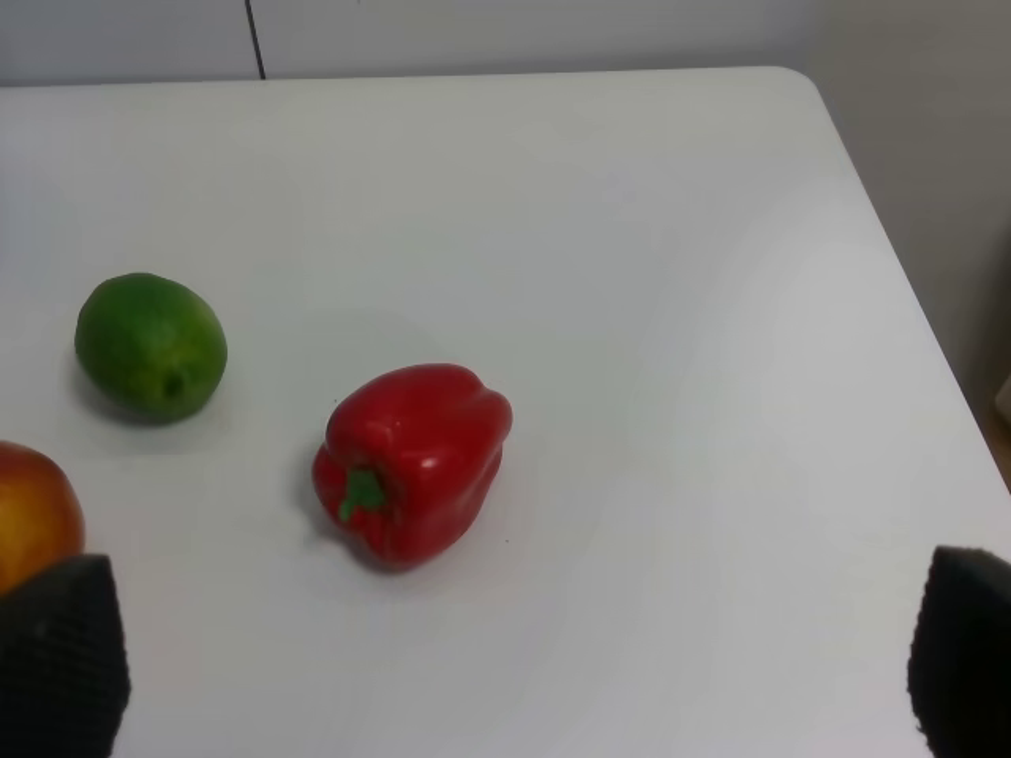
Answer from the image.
To reach the lime, which way would the red bell pepper need to slide across the image, right or left?
(a) left (b) right
a
With the gripper fingers opening to 3 cm, is the red bell pepper narrow enough to fit between them?
(a) No (b) Yes
a
On screen, is the red bell pepper positioned down or up compared with the lime?
(a) up (b) down
b
Can you confirm whether the lime is narrower than 20 cm?
(a) No (b) Yes
b
